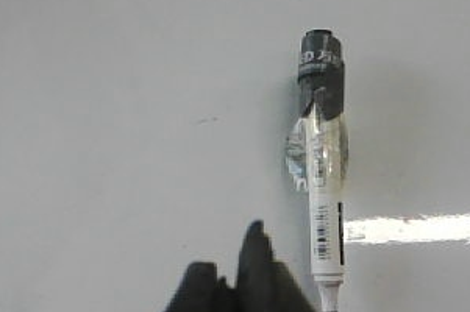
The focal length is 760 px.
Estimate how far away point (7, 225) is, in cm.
36.6
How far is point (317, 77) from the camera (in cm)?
34.2
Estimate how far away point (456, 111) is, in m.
0.368
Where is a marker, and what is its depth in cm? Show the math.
Location: (320, 128)
Opposite edges: (317, 30), (317, 286)
Apparent span = 286 − 30 = 256 px
Real span ≈ 11.4 cm
Distance = focal length × real span / apparent span = 760 × 11.4 / 256 = 33.8 cm
